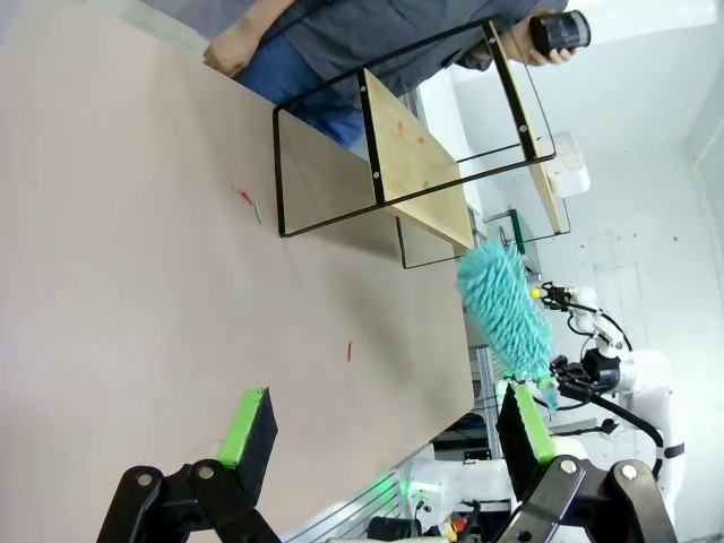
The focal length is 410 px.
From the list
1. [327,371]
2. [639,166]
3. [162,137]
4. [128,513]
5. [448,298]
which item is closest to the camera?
[128,513]

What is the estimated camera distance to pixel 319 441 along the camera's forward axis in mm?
528

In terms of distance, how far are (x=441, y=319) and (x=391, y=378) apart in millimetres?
334

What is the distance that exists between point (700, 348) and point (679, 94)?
6.706ft

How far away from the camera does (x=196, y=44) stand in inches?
60.73

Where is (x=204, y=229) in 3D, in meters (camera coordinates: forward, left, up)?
(0.432, 0.176, 0.054)

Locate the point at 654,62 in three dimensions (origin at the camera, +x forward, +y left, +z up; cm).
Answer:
(200.4, -199.6, 146.7)

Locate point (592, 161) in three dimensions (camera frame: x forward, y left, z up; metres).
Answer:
(3.258, -2.116, 1.071)

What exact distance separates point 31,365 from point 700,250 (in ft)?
12.961

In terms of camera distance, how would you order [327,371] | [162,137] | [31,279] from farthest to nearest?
[327,371] > [162,137] > [31,279]

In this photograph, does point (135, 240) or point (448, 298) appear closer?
point (135, 240)

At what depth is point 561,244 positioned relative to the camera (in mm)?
3342

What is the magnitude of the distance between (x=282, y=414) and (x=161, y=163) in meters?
0.324

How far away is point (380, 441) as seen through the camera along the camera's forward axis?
0.662 meters

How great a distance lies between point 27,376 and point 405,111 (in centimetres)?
59.6

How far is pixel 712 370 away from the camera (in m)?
2.422

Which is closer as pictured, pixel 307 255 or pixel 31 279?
pixel 31 279

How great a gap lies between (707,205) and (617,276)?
1114 mm

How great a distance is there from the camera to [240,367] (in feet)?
1.444

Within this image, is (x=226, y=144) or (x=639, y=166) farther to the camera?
(x=639, y=166)

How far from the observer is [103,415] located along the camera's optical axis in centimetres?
28.5

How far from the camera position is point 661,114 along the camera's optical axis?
250.8cm

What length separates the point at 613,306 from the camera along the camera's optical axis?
9.921 ft
